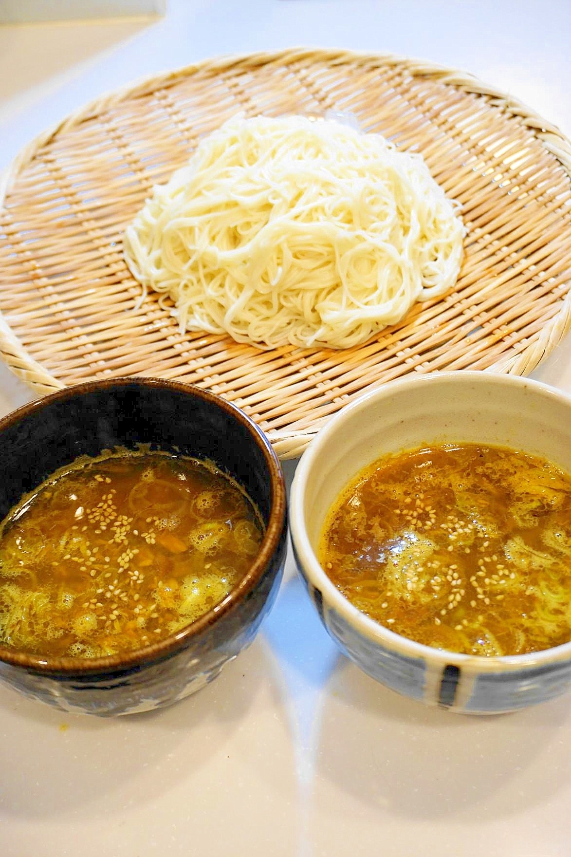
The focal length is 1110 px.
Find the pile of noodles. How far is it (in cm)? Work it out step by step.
Pixel: (297, 235)
Edge pixels: (124, 237), (461, 230)
Span in pixels = √((461 - 124)² + (237 - 230)²) = 337 px
Real span ≈ 18.0 cm
Depth = focal length · real span / span in pixels = 1110 · 18.0 / 337 = 59.3 cm
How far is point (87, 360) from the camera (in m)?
0.560
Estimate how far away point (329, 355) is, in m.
0.563
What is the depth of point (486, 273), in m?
0.589
